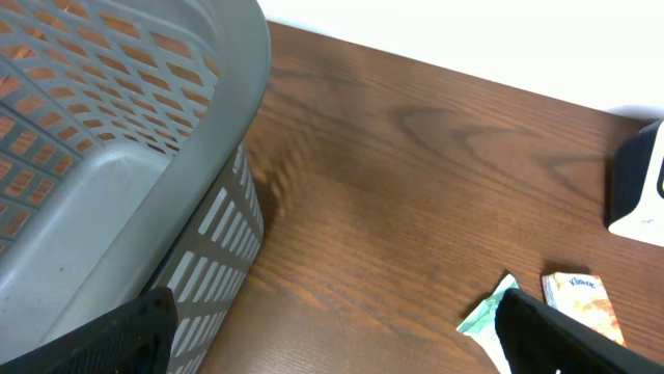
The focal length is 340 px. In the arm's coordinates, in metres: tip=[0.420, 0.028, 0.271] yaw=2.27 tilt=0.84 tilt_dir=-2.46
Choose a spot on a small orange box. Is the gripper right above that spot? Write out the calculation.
Small orange box: at (583, 301)
Spot straight below the gripper: (324, 319)
Error right in the image ≈ 0.256 m
Error up in the image ≈ 0.017 m
Image right, in the arm's axes = (cos(yaw), sin(yaw)) = (cos(2.27), sin(2.27)) = (-0.644, 0.765)
Image up, in the arm's axes = (-sin(yaw), cos(yaw)) = (-0.765, -0.644)
Move = error right × image right + error up × image up = 0.256 × (-0.644, 0.765) + 0.017 × (-0.765, -0.644) = (-0.178, 0.185) m
Target = tip + move = (0.420, 0.028) + (-0.178, 0.185) = (0.242, 0.213) m
Distance to move = √((-0.178)² + 0.185²) = 0.257 m
Lined up (within 0.02 m)? 0.257 ≥ 0.02, so no
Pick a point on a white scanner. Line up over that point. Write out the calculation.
White scanner: at (638, 192)
Spot straight below the gripper: (324, 319)
Error right in the image ≈ 0.332 m
Error up in the image ≈ 0.127 m
Image right, in the arm's axes = (cos(yaw), sin(yaw)) = (cos(2.27), sin(2.27)) = (-0.644, 0.765)
Image up, in the arm's axes = (-sin(yaw), cos(yaw)) = (-0.765, -0.644)
Move = error right × image right + error up × image up = 0.332 × (-0.644, 0.765) + 0.127 × (-0.765, -0.644) = (-0.311, 0.172) m
Target = tip + move = (0.420, 0.028) + (-0.311, 0.172) = (0.109, 0.200) m
Distance to move = √((-0.311)² + 0.172²) = 0.355 m
Lined up already (within 0.02 m)? 0.355 ≥ 0.02, so no
